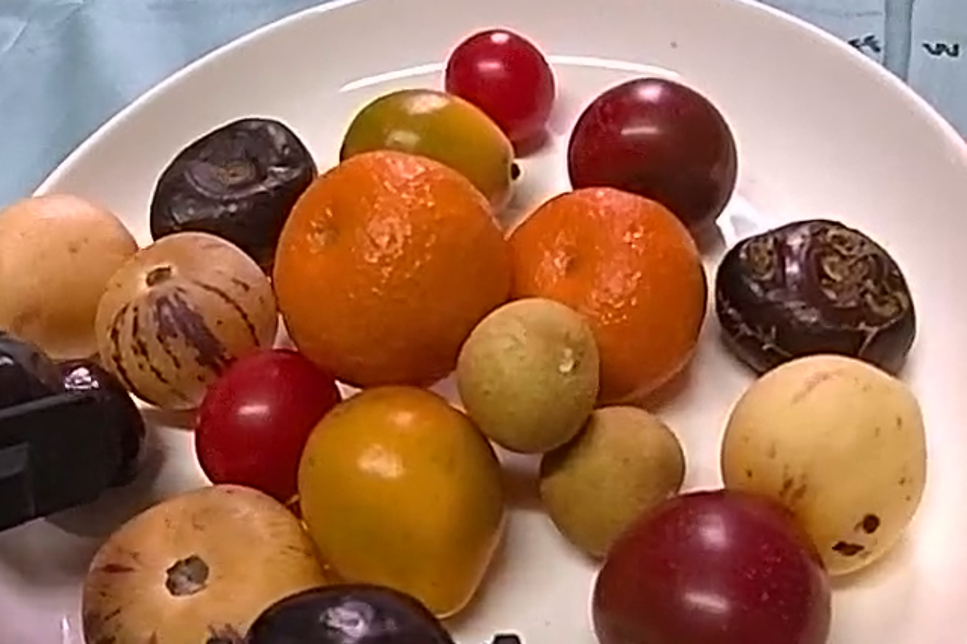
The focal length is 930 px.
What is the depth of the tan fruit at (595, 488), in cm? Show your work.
Real size ≈ 2.7 cm
Edges: (555, 525), (666, 425)
Apparent size = √((666 − 555)² + (525 − 425)²) = 149 px
Depth = focal length × real size ÷ apparent size = 930 × 2.7 ÷ 149 = 16.9 cm
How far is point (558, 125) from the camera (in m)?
0.248
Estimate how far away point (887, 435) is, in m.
0.141
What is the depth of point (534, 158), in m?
0.247
